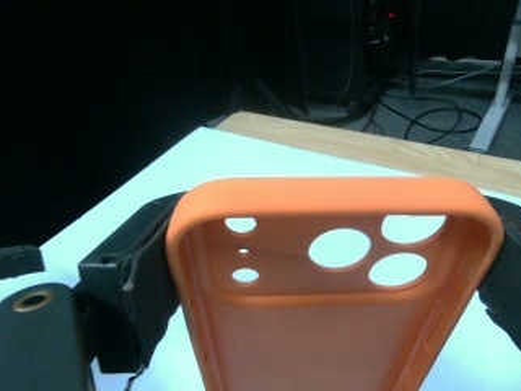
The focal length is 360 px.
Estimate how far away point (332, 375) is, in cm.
12.5
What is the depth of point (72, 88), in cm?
91.1
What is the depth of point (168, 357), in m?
0.315
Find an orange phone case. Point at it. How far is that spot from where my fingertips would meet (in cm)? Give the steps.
Where the fingertips would meet: pixel (318, 215), depth ~ 11.2 cm
Orange phone case: pixel (302, 325), depth ~ 9.9 cm
Ahead = object depth - fingertip depth = 9.9 - 11.2 = -1.3 cm
Right of the fingertips ~ -0.6 cm
Down from the fingertips ~ 3.0 cm
Straight-line distance = sqrt(ahead**2 + right**2 + down**2) = sqrt((-1.3)**2 + (-0.6)**2 + 3.0**2) = 3.3 cm
